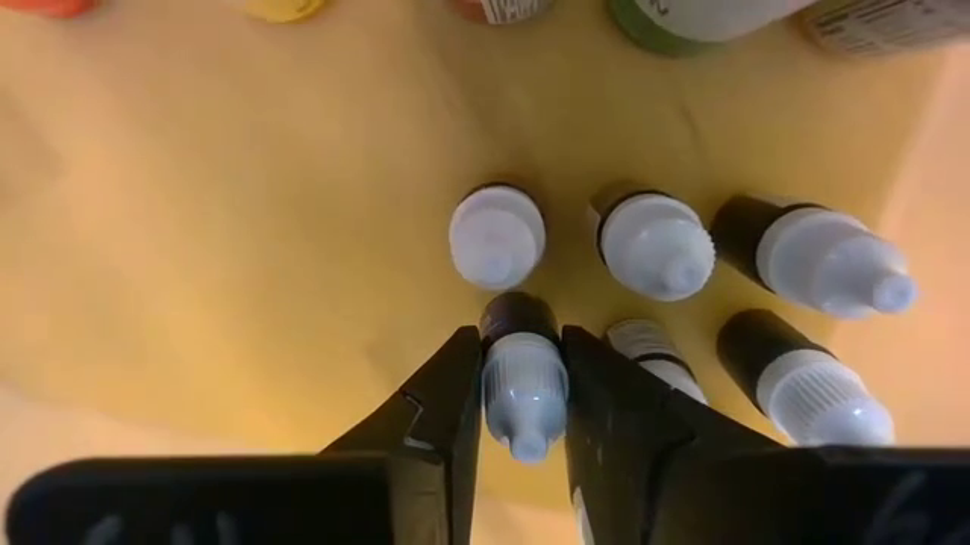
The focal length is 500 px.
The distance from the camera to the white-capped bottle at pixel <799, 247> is 3.3 in.
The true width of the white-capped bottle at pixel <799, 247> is 0.7 in.
